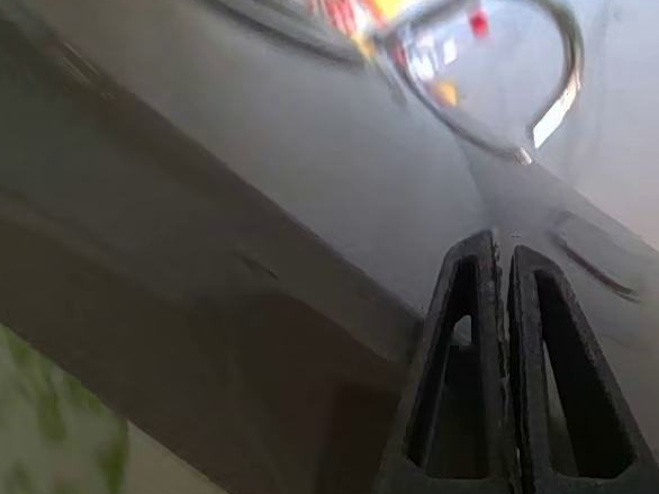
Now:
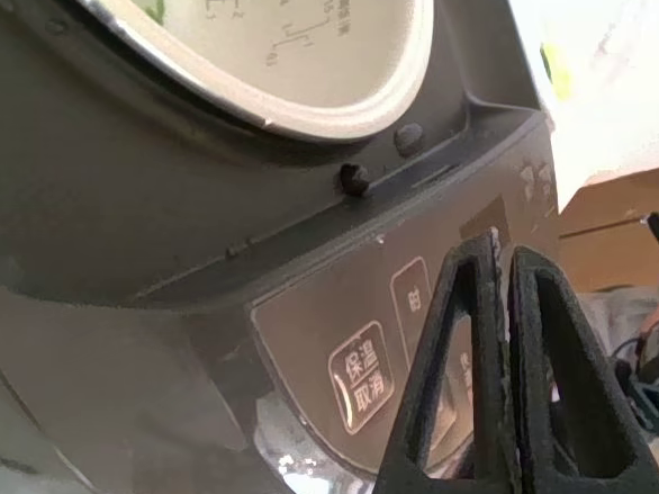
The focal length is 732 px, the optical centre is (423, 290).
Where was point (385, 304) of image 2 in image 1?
out of view
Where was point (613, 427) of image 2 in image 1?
on the gripper
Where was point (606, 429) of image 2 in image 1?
on the gripper
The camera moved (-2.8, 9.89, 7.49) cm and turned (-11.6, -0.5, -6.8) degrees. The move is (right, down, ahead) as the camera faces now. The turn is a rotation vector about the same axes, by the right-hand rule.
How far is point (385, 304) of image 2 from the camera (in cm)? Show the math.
Same point in image 1: out of view, so can't triangulate
Depth by eye: about 22.3 cm
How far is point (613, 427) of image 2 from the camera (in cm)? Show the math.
Same point in image 1: it moves with the camera, so can't triangulate
Depth by eye: about 9.2 cm
